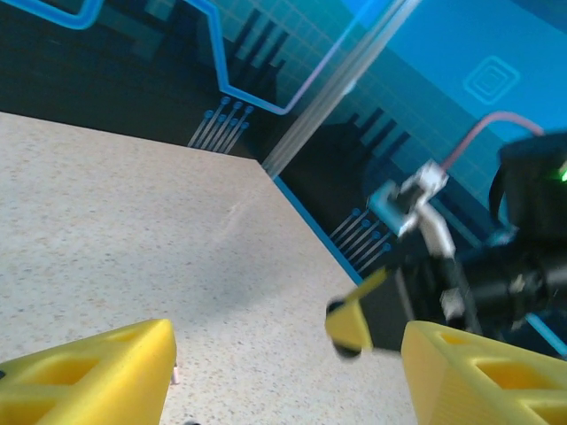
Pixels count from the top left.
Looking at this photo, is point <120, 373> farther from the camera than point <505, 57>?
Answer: No
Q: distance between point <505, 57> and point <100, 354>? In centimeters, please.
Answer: 81.6 cm
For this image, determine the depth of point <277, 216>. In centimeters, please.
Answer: 75.6 cm
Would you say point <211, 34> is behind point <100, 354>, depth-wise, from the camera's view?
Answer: Yes
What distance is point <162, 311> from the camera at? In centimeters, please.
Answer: 39.5 cm
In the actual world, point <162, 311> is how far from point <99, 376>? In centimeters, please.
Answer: 35.9 cm
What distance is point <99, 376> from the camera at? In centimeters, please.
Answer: 6.2 cm
